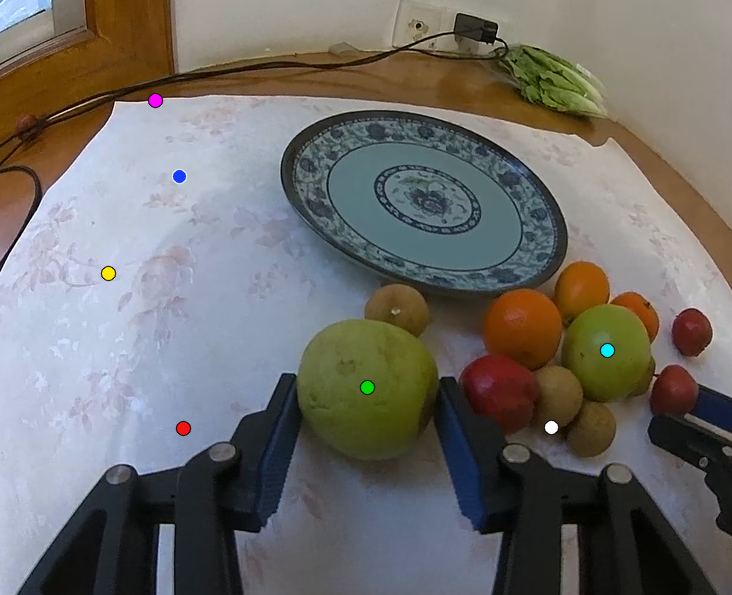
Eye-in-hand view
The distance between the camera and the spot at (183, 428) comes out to 112 millimeters.
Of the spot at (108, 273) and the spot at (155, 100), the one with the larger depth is the spot at (155, 100).
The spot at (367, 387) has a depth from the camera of 93 millimeters.
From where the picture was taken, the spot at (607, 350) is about 120 millimeters away.
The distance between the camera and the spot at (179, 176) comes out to 194 millimeters.
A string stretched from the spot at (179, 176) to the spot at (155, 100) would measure 161 millimeters.
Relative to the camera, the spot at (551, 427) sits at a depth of 122 millimeters.
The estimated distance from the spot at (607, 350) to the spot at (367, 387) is 101 millimeters.
